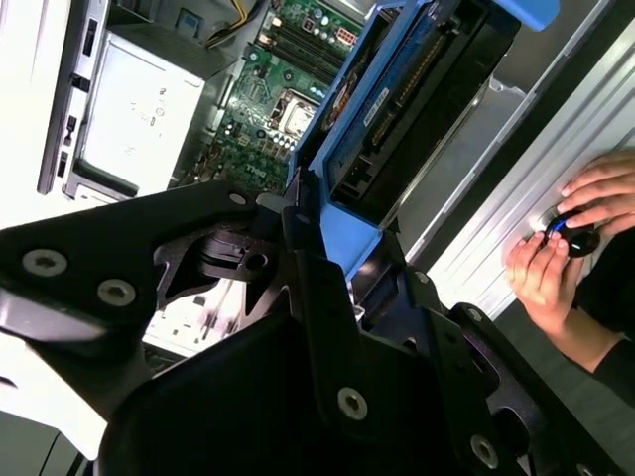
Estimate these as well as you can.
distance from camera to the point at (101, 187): 35.1 cm
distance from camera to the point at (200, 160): 49.1 cm
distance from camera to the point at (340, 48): 42.5 cm
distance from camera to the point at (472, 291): 61.9 cm
